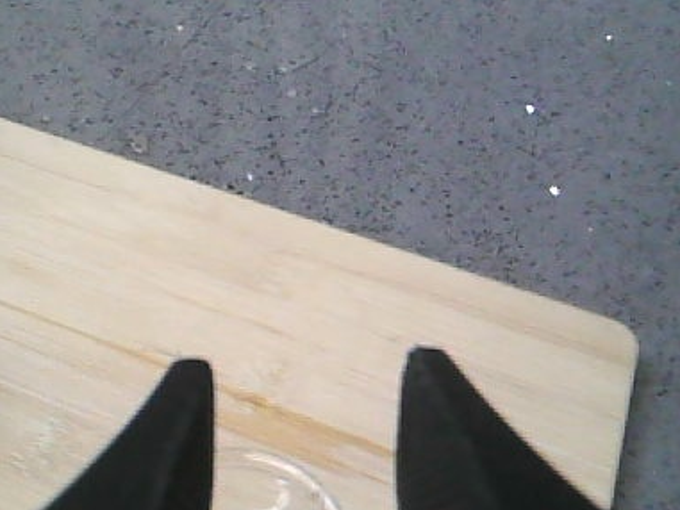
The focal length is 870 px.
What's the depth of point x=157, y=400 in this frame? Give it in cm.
10.0

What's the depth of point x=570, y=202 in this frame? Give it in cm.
34.0

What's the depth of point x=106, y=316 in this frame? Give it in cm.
27.4

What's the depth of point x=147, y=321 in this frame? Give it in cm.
27.4

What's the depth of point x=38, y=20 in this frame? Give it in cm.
39.6

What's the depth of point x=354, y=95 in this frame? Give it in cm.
37.3

